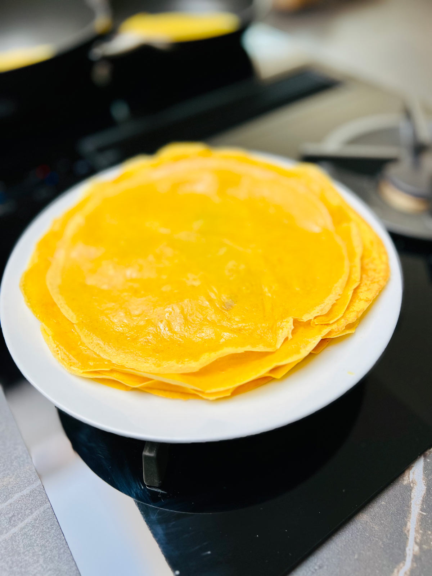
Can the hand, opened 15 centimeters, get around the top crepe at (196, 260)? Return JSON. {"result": false}
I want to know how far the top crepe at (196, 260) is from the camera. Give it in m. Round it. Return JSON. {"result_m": 0.39}
